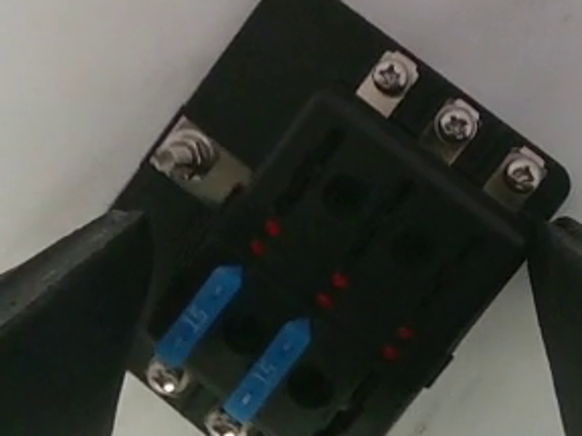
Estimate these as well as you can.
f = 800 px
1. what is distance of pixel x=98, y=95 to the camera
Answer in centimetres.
16.1 cm
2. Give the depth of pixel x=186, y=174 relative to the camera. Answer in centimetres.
15.1 cm
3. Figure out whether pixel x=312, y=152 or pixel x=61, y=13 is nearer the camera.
pixel x=312, y=152
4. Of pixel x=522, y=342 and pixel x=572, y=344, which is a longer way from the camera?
pixel x=522, y=342
